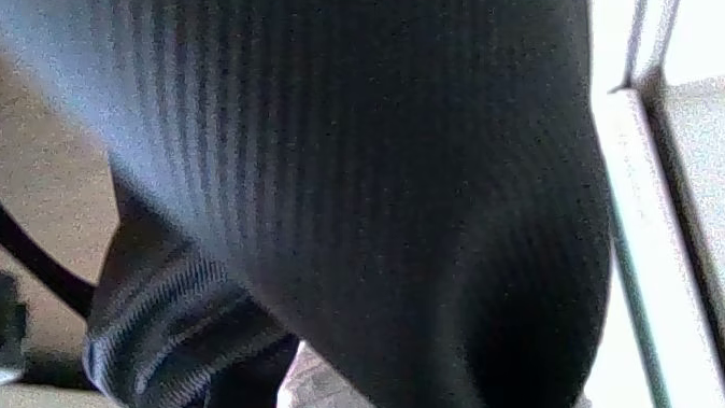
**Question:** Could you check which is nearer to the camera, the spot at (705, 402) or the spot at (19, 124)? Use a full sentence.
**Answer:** Comparing the spot at (705, 402) with the spot at (19, 124), the nearer to the camera is the spot at (705, 402).

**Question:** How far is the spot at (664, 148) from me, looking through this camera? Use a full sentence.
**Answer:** The range from the camera to the spot at (664, 148) is 614 mm.

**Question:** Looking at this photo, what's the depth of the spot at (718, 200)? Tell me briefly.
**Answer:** The camera depth at the spot at (718, 200) is 587 mm.

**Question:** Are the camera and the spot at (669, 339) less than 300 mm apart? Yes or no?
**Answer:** no

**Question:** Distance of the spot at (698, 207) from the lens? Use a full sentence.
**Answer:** The camera's distance to the spot at (698, 207) comes out to 589 mm.

